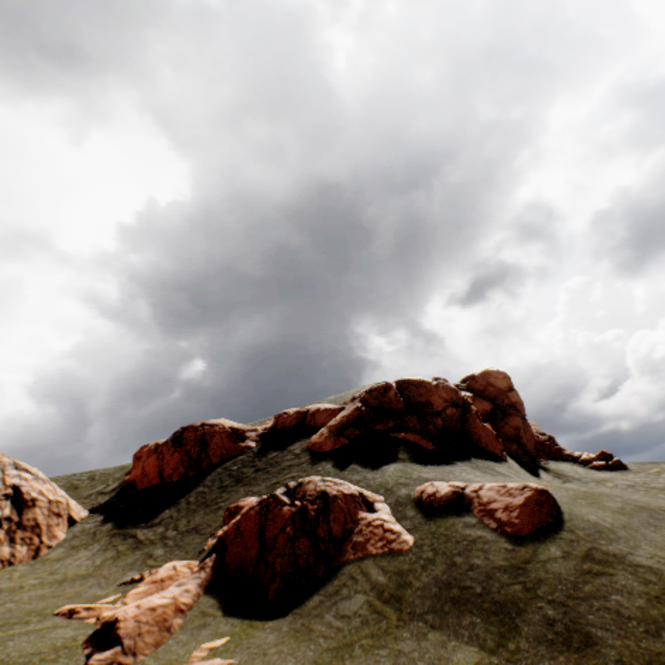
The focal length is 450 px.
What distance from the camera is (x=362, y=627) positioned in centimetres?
1184

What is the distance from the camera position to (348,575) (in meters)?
14.1

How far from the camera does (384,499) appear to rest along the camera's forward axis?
1770 centimetres

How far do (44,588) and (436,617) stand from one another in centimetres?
1461

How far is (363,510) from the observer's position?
1692 cm

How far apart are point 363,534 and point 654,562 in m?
8.75

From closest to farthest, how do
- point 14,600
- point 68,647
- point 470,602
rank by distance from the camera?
point 470,602 < point 68,647 < point 14,600

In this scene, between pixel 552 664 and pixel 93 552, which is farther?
pixel 93 552

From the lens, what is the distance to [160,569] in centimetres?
1713

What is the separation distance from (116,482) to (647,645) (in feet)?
101

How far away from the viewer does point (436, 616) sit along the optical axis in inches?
458

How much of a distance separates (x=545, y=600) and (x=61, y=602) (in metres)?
15.5

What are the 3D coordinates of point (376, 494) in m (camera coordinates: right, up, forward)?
(1.84, -6.64, 17.89)

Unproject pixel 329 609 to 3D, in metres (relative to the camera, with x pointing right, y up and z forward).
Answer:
(-0.01, -7.99, 12.85)

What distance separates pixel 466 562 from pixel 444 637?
2.64 meters

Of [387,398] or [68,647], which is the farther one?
[387,398]

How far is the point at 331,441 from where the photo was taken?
78.4 feet

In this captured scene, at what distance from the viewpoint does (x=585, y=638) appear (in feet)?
32.1

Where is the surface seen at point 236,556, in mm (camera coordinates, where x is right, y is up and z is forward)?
(-3298, -8078, 16244)

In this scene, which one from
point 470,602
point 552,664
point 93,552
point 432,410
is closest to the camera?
point 552,664

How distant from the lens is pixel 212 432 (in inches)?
1125

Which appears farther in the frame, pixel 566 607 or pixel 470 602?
pixel 470 602

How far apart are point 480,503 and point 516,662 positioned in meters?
6.13
